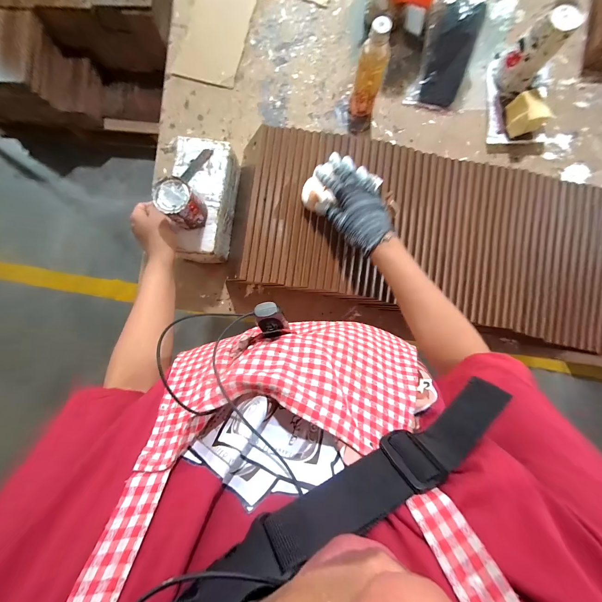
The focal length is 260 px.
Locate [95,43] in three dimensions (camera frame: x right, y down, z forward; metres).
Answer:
(-0.996, -1.250, 1.256)

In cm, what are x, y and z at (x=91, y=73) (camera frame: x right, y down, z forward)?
(-107.0, -116.2, 132.5)

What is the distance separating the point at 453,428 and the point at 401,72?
76.8cm

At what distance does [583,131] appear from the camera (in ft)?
1.900

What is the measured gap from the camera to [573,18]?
47.0cm

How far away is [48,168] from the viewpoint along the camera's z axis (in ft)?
4.918

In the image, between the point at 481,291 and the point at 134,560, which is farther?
the point at 481,291

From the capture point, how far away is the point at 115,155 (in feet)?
5.034

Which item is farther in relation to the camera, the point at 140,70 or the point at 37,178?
the point at 37,178

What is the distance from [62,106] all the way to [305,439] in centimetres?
198.0

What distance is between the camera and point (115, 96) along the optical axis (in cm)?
141.6

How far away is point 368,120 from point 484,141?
0.881 feet

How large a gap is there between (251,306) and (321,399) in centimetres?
42.0

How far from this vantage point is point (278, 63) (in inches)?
23.90

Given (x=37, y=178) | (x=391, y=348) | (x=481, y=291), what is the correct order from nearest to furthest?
1. (x=391, y=348)
2. (x=481, y=291)
3. (x=37, y=178)

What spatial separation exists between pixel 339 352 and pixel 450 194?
0.437 metres

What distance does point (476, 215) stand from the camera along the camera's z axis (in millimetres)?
489

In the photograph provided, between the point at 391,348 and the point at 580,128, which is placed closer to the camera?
the point at 391,348

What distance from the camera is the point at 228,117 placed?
59.7 centimetres

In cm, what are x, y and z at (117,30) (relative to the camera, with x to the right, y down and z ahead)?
(-88.4, -130.0, 124.7)

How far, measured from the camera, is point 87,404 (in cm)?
30.1

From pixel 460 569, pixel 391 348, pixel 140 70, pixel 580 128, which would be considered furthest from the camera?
pixel 140 70

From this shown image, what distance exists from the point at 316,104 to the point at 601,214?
61.7cm
